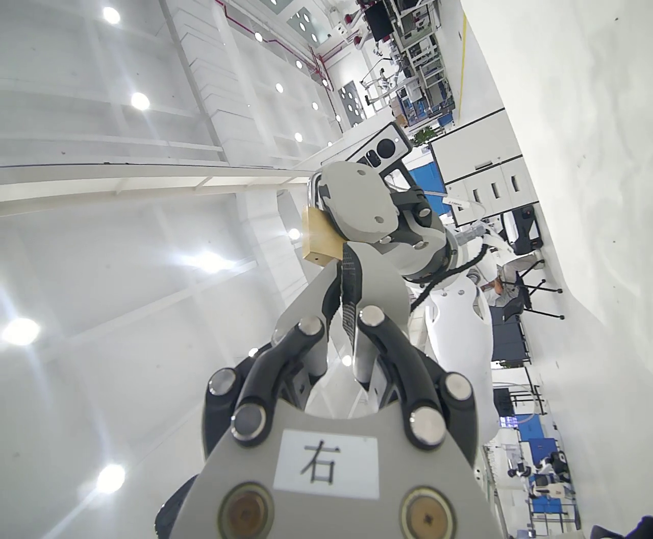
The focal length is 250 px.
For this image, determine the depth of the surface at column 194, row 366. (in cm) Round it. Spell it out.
three hundred twenty-nine centimetres
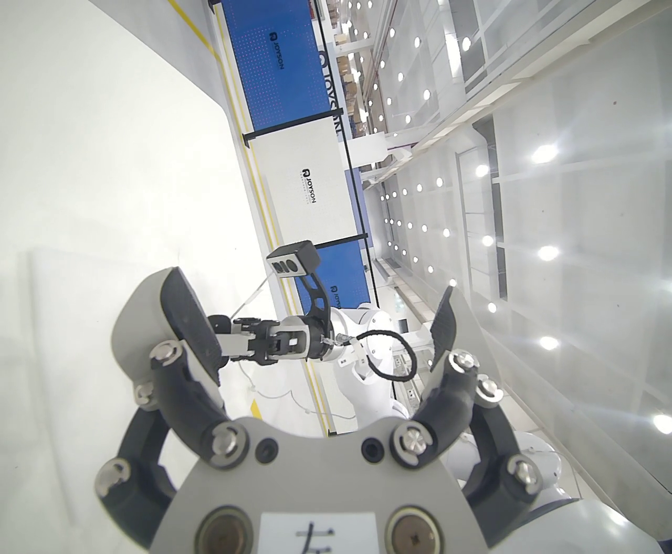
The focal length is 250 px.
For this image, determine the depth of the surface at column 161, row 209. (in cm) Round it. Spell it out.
thirty centimetres
